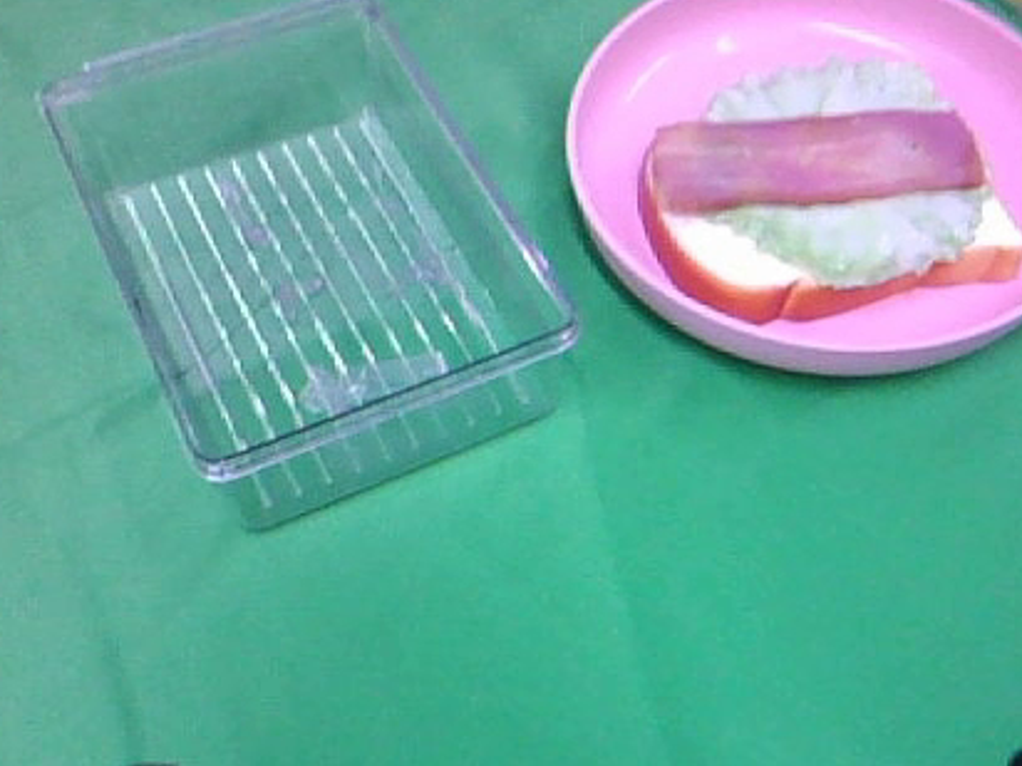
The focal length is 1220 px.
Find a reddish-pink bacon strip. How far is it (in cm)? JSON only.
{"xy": [871, 154], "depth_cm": 47.9}
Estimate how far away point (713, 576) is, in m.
0.42
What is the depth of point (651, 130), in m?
0.52
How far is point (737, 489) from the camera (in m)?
0.44
